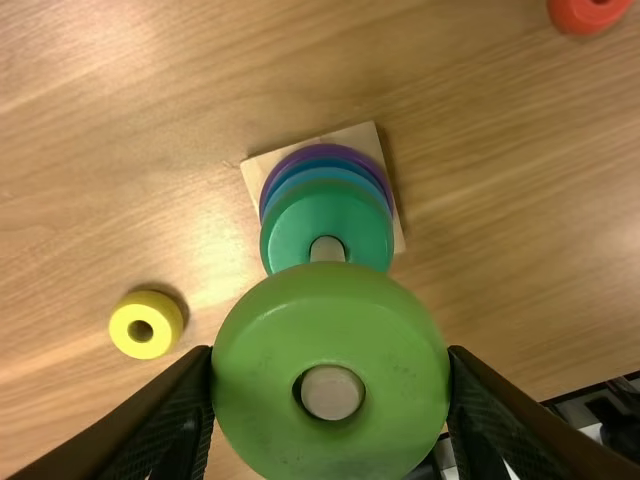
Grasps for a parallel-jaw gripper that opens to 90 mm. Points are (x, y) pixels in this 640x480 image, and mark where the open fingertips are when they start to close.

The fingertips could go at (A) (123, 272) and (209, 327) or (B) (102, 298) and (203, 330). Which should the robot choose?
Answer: B

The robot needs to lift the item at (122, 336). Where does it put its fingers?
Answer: [[109, 290], [191, 347]]

